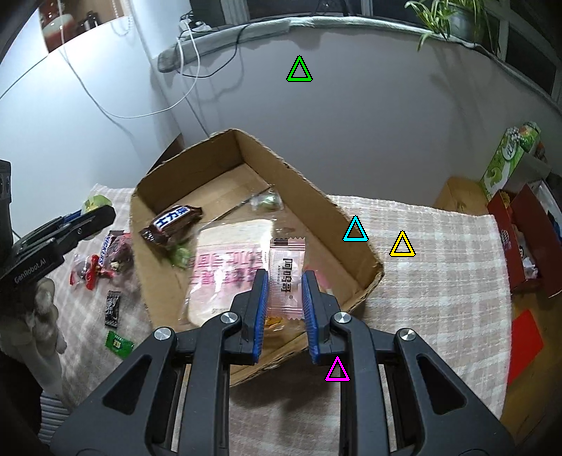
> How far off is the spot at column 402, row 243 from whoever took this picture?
~8.2 in
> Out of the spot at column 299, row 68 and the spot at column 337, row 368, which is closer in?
The spot at column 337, row 368
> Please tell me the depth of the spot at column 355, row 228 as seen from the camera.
~6.2 in
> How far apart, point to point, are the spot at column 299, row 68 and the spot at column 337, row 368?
~23.2 in
